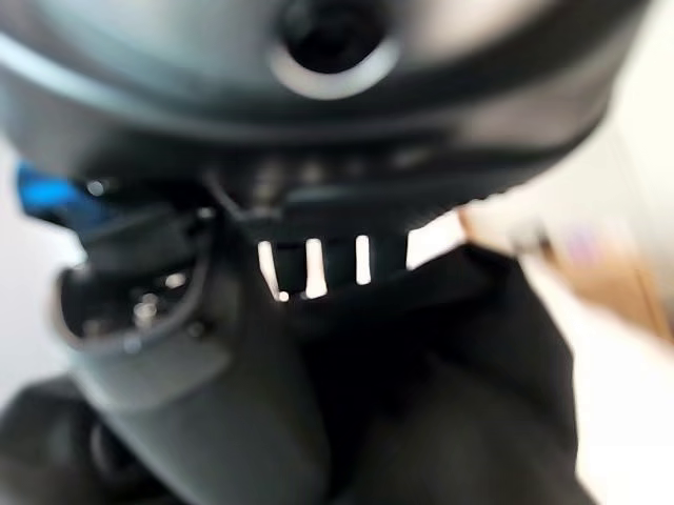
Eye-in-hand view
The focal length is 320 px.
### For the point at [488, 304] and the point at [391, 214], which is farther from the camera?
The point at [488, 304] is the more distant one.

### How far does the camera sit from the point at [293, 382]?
Somewhere near 8 centimetres.

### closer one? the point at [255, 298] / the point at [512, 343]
The point at [255, 298] is the nearer one.

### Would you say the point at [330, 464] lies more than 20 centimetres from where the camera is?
No

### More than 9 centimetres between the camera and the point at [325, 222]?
No

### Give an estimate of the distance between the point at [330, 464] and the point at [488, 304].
Best guess: 8 centimetres.

